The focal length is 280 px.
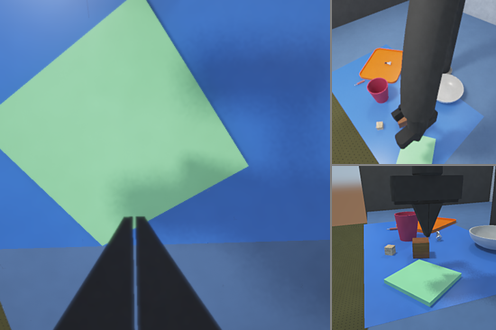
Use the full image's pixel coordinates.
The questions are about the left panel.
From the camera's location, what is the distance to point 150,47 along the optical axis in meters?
0.126

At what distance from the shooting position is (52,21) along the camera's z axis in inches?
4.87

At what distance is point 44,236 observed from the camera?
19.0 cm

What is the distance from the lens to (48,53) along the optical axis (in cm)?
13.0

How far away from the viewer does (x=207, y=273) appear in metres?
0.220

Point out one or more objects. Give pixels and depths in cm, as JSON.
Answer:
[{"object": "tile", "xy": [115, 125], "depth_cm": 14.4}]

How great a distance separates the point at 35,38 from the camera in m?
0.126

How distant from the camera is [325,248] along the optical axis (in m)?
0.215

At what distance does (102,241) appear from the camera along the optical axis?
18.5 centimetres
